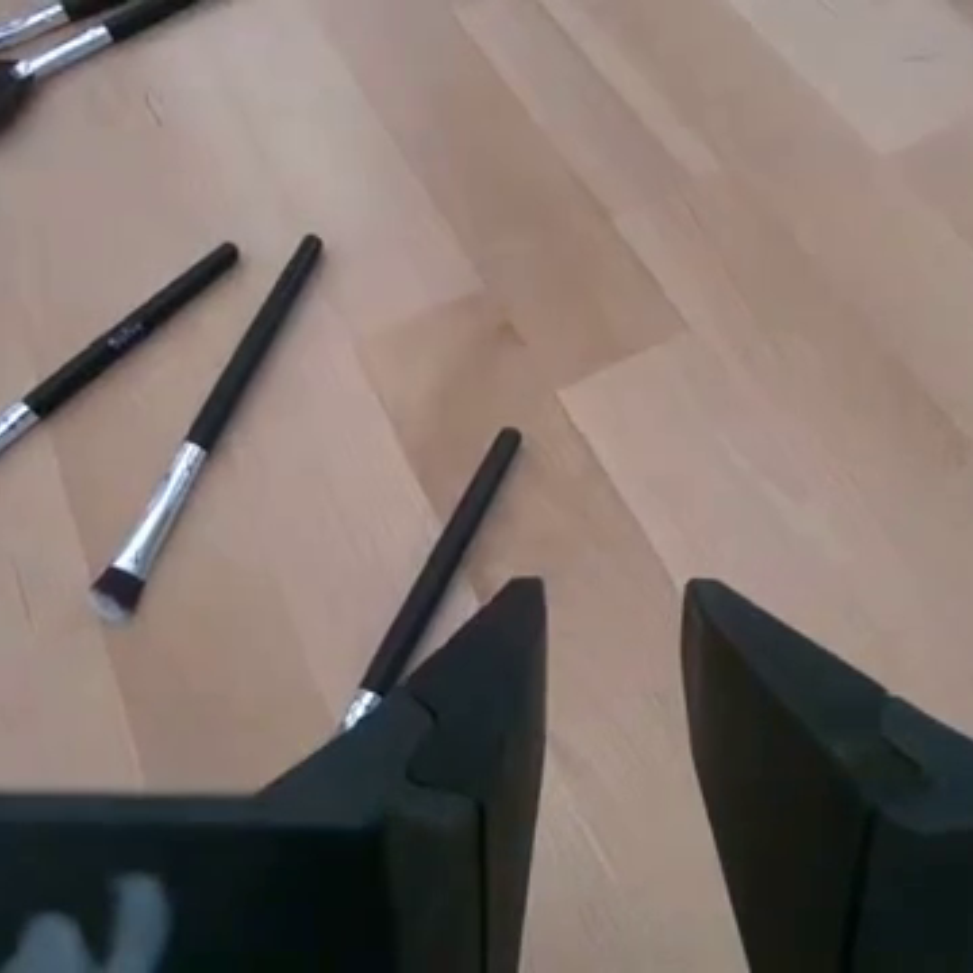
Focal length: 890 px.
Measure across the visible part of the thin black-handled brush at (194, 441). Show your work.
Real size ~ 13.2 cm
Opposite edges: (104, 614), (302, 239)
Size in pixels = sqrt((302 - 104)**2 + (614 - 239)**2) = 424 px
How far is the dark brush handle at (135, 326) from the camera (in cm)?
27.5
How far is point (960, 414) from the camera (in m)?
0.248
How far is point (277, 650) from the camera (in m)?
0.229
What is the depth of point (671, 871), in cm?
19.8
